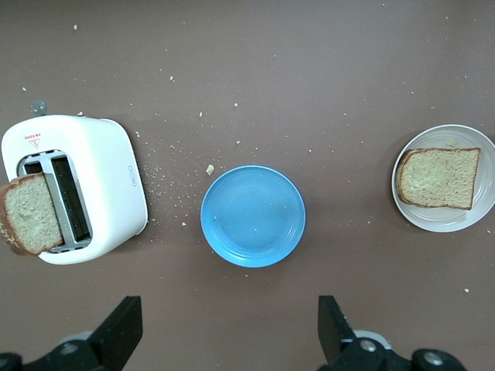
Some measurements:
To push the toaster off the farther of the photo's left and right edges, which side of it do I poke, right or left? Return JSON. -> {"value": "left"}
Ignoring the half of the frame that the toaster is missing from, which half remains to look at, left or right? Return JSON. -> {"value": "left"}
